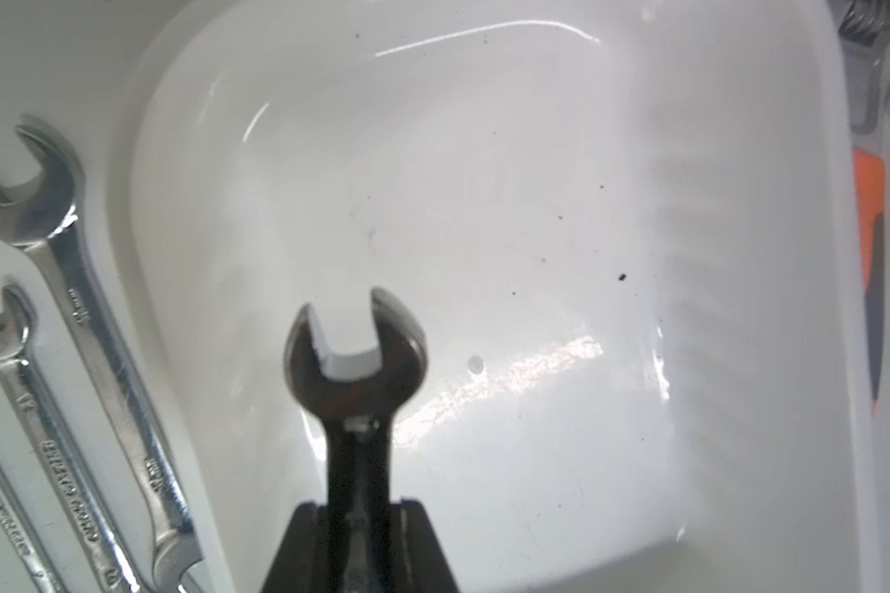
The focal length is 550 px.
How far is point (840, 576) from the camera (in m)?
0.144
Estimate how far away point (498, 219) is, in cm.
18.5
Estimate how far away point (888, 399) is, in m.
0.202
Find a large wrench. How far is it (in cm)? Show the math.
Location: (27, 213)
Edge pixels: (25, 183), (201, 556)
Span in pixels = sqrt((201 - 25)^2 + (556 - 183)^2) = 412 px
Real span: about 14.3 cm
Depth = focal length * real span / span in pixels = 550 * 14.3 / 412 = 19.1 cm
